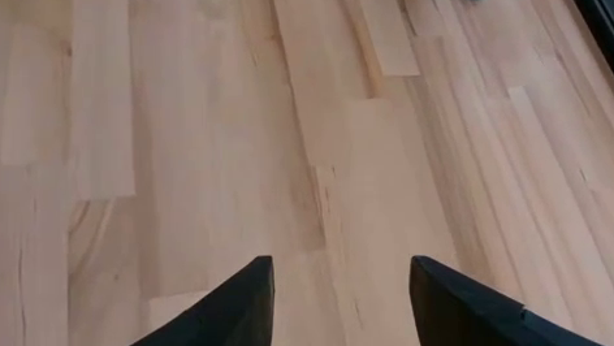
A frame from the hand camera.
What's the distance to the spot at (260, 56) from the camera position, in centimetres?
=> Approximately 39.9 centimeters.
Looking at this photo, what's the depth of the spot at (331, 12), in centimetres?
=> Approximately 44.3 centimeters.
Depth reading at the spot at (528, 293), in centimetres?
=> Approximately 34.8 centimeters.
